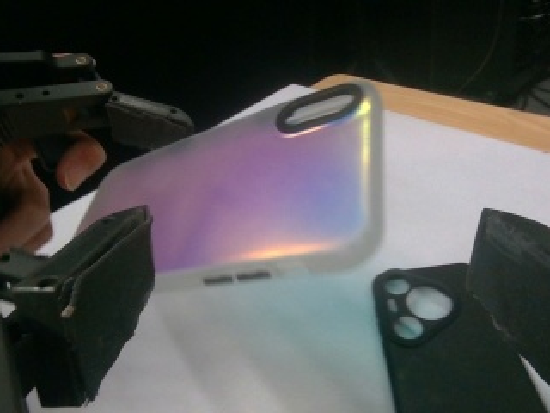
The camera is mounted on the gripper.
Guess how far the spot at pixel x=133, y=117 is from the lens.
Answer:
166 mm.
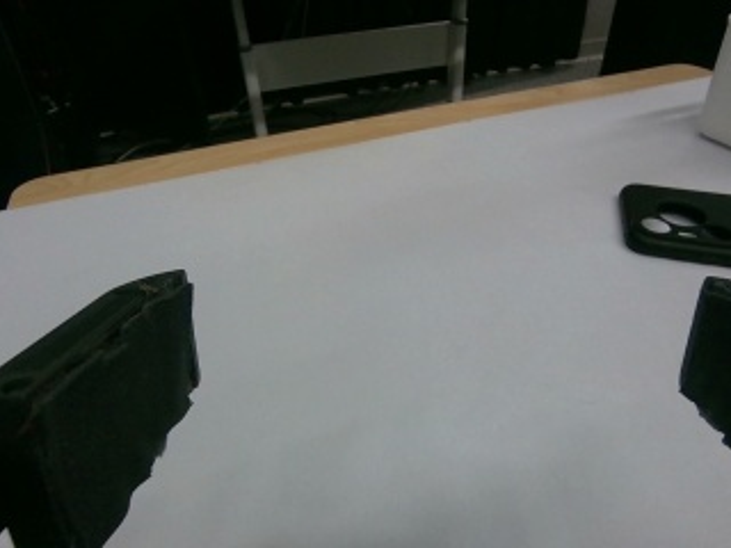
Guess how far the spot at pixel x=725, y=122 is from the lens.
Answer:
393 mm.
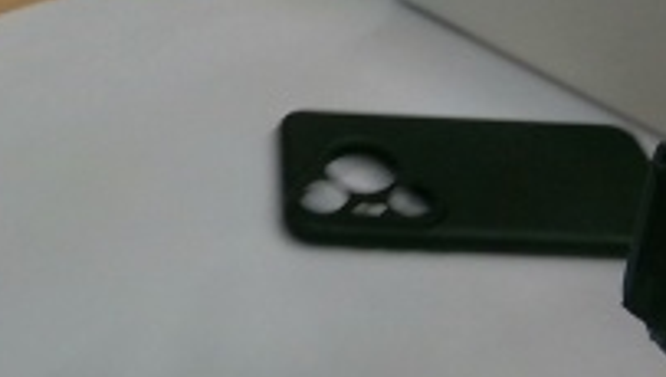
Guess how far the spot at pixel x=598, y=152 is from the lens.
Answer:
335 mm.
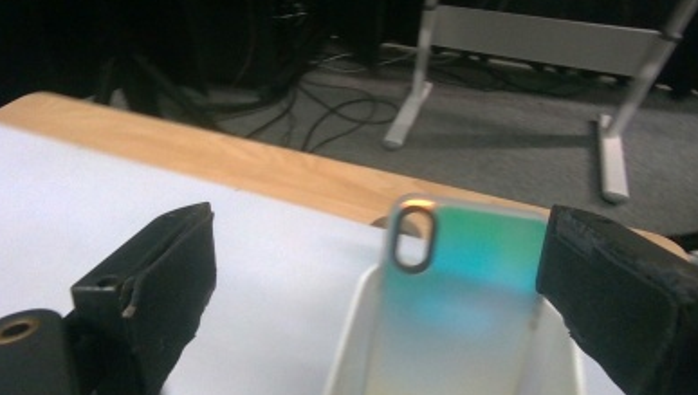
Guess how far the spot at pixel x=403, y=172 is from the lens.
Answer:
1418 mm.
